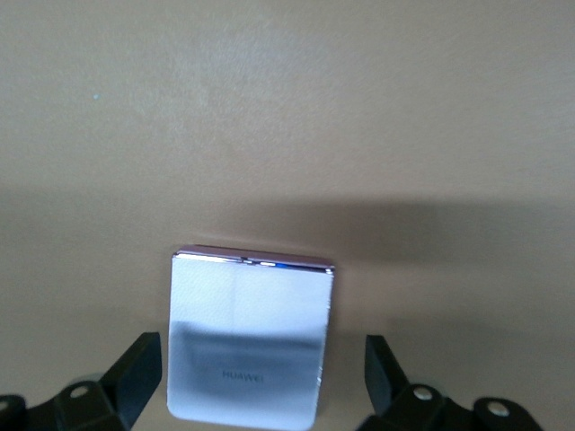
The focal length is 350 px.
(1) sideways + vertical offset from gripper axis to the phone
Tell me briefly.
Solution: 0.3in left and 0.1in up, then it's aligned.
